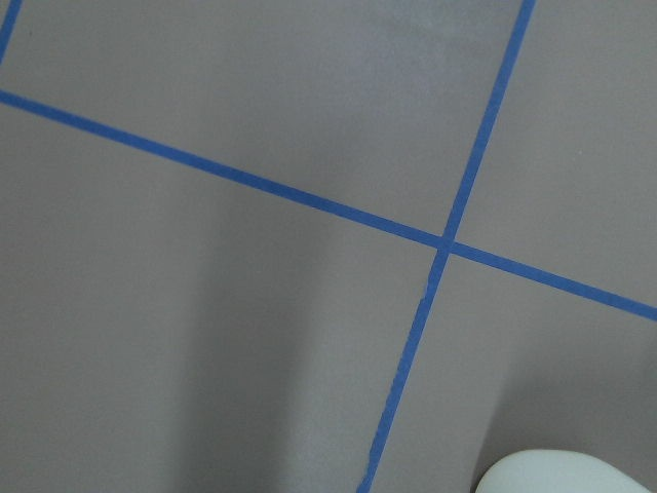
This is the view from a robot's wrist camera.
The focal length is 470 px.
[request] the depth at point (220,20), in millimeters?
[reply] about 390 mm
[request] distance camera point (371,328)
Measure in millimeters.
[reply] about 385 mm
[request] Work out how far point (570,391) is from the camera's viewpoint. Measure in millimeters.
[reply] about 380 mm
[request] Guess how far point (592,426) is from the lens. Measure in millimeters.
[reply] about 380 mm
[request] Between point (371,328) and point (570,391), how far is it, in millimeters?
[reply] about 167 mm
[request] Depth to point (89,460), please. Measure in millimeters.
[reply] about 391 mm
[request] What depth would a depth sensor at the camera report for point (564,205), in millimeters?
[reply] about 381 mm
